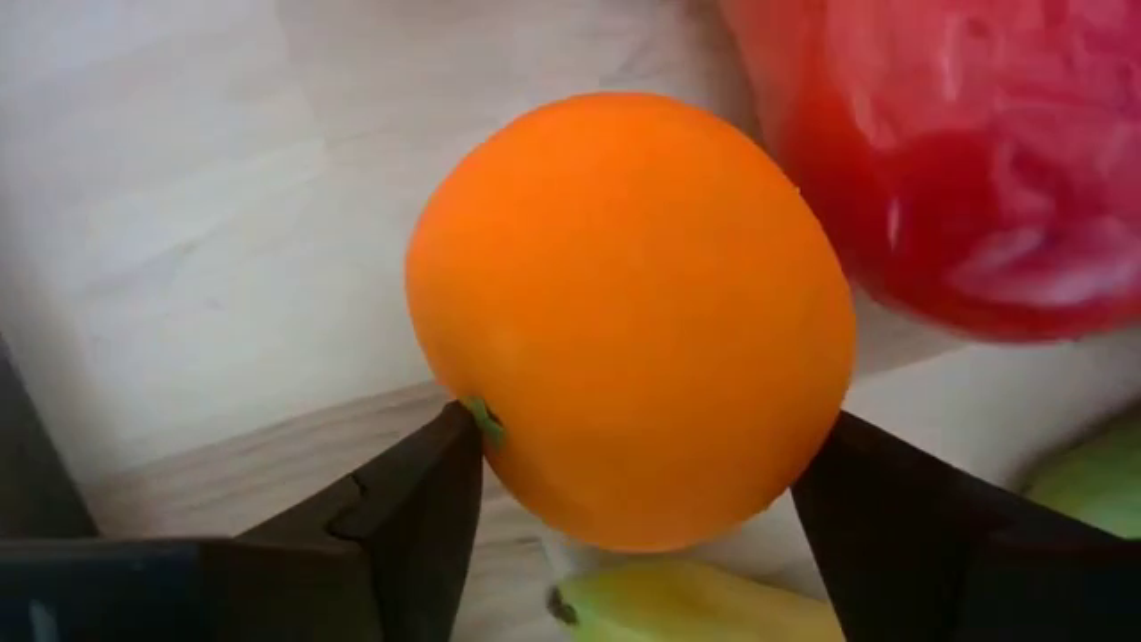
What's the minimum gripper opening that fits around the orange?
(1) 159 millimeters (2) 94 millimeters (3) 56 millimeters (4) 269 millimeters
(3)
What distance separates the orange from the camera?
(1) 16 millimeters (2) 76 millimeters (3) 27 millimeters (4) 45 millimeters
(2)
